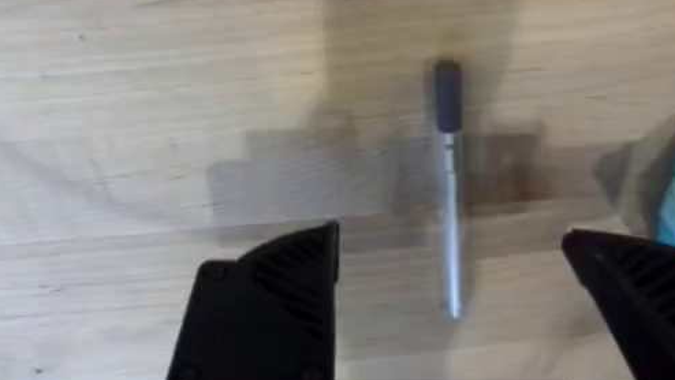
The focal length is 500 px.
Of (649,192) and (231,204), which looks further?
(649,192)

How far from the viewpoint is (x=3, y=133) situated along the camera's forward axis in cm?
18.9

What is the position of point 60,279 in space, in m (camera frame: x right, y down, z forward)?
(-0.122, 0.040, 0.219)

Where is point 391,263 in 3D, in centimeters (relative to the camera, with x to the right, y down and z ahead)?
(2.6, 3.5, 23.4)

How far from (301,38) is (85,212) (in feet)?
0.372

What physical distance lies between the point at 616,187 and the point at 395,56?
0.403 ft

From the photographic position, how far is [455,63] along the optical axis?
7.60 inches

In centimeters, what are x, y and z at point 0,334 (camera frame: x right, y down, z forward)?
(-15.6, 6.7, 22.8)

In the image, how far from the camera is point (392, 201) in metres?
0.219

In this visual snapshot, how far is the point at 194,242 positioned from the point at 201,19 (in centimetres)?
9.2

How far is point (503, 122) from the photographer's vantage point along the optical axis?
0.686 feet

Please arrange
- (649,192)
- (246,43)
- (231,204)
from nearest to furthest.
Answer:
1. (246,43)
2. (231,204)
3. (649,192)

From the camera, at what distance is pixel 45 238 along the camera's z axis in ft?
0.687

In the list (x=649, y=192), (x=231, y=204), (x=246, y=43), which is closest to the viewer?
(x=246, y=43)

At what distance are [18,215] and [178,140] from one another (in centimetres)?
7.4

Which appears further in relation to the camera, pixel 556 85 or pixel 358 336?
pixel 358 336

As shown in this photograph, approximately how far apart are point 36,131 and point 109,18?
0.053 metres

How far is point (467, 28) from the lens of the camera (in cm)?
19.2

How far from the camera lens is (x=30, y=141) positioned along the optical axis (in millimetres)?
192

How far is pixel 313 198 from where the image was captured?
0.704ft

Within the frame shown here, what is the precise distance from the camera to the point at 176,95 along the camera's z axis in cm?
19.0

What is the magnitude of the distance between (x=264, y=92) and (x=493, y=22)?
0.300 ft
